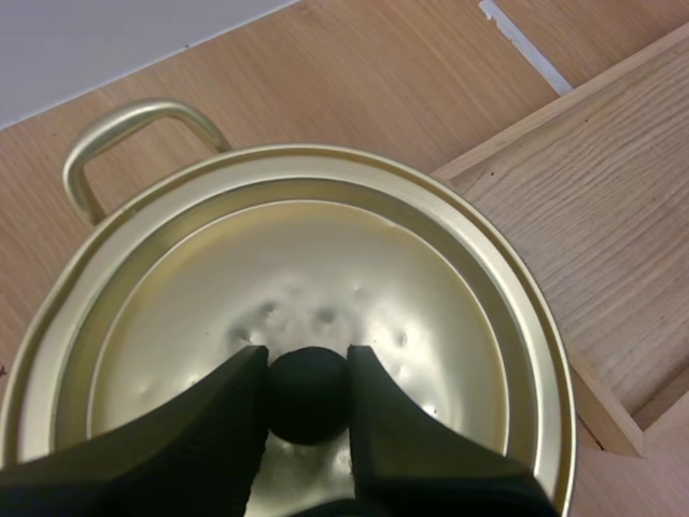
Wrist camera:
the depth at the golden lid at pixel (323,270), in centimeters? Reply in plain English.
From the viewpoint of this photo, the golden lid at pixel (323,270) is 14.0 cm away.
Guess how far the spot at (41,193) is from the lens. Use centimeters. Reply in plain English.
Measured from the camera, the spot at (41,193) is 21.0 cm away.
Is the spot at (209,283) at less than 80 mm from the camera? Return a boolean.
false
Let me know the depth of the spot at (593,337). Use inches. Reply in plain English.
The camera sees the spot at (593,337) at a depth of 8.4 in.
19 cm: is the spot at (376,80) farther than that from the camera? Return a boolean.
true
